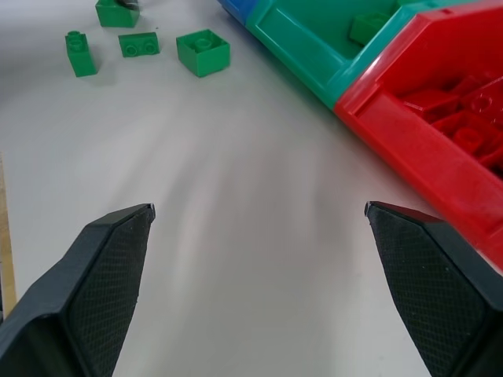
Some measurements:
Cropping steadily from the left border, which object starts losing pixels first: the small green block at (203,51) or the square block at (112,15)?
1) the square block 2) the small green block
1
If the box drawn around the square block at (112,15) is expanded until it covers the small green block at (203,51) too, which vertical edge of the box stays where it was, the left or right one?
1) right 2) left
2
